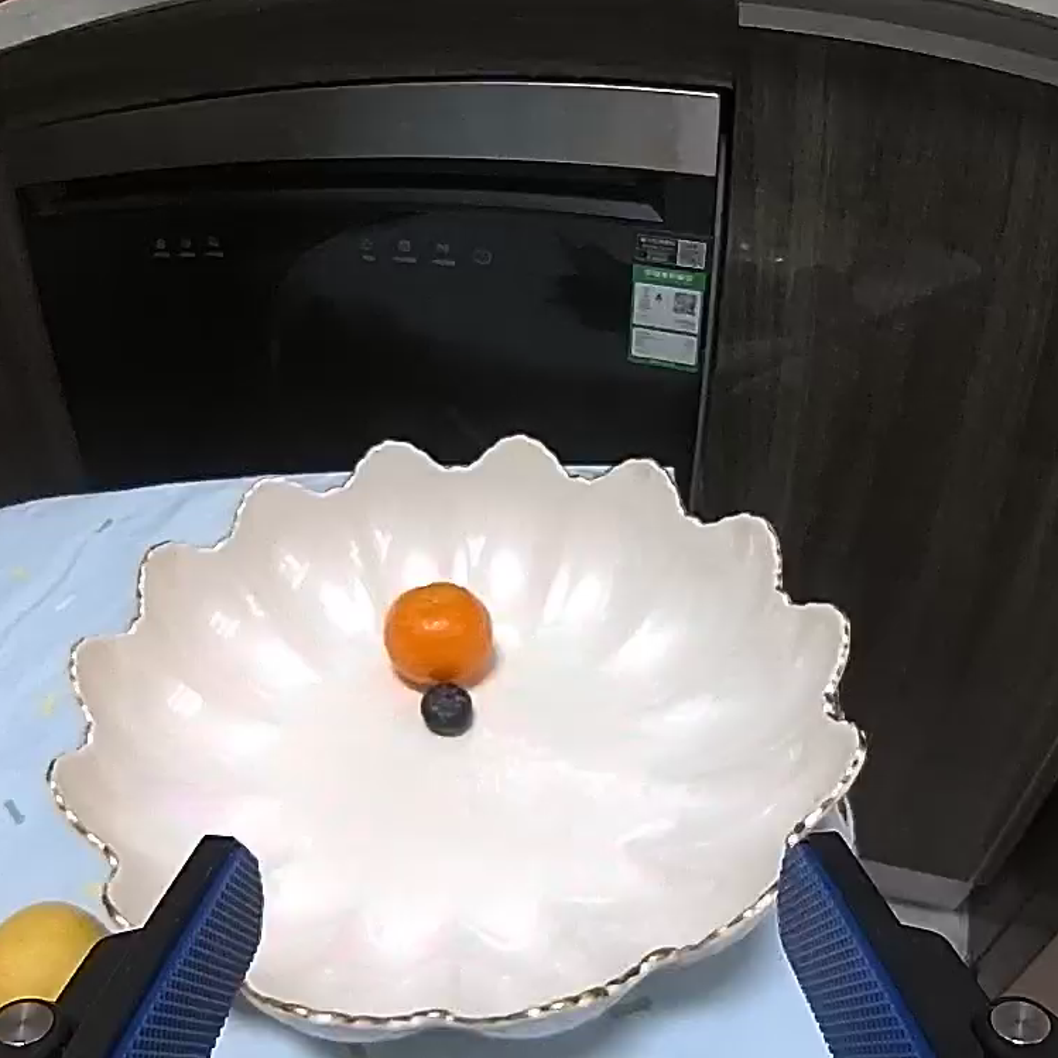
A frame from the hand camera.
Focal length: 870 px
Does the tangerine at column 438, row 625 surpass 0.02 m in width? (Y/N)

Y.

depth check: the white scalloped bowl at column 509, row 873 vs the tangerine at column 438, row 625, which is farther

I think the tangerine.

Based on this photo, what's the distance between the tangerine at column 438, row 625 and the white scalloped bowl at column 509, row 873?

10.7 cm

